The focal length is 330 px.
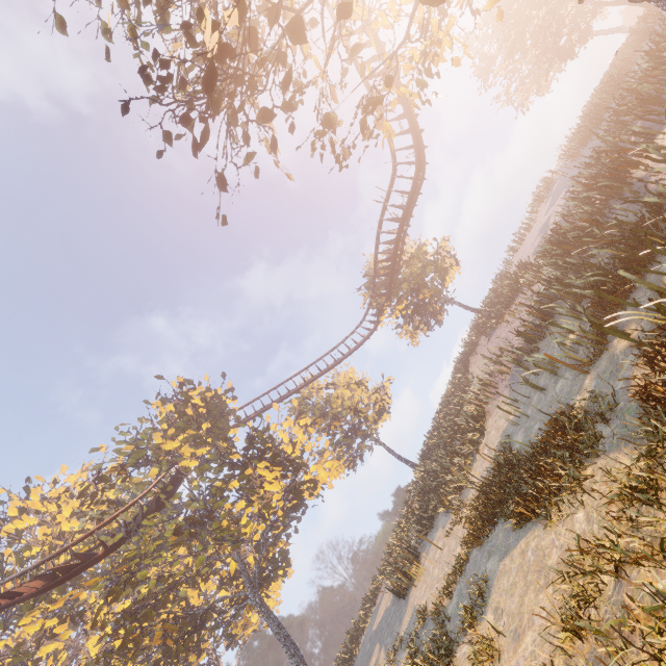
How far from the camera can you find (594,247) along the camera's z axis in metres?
10.1

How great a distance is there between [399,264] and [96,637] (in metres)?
35.5

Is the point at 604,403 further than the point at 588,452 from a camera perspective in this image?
Yes

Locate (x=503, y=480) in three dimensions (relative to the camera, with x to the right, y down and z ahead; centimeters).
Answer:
(501, 434, 980)

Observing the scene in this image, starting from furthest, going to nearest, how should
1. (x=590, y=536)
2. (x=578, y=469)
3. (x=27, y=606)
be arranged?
(x=27, y=606)
(x=578, y=469)
(x=590, y=536)

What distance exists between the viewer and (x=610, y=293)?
8156mm

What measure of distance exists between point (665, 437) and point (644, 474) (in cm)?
79

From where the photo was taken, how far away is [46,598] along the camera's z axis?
70.3 feet

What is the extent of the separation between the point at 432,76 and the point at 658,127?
302 inches

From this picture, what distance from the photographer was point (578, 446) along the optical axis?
6180 mm

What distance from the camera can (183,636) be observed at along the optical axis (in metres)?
18.9

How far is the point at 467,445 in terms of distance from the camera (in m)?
15.9

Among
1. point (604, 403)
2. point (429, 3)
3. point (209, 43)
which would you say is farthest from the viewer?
point (604, 403)

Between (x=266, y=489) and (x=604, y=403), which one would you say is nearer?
(x=604, y=403)

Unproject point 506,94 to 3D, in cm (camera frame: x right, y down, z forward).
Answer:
(2276, -3138, 4375)

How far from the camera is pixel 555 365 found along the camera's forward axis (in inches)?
392

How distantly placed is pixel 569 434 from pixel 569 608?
3.00m

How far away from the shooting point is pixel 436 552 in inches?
575

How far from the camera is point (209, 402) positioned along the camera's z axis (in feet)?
77.7

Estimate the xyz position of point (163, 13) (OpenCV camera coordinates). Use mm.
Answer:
(-4348, -8228, 8562)

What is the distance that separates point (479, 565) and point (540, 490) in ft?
11.8

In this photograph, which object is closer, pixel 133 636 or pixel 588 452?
pixel 588 452

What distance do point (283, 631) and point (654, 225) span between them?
879 inches
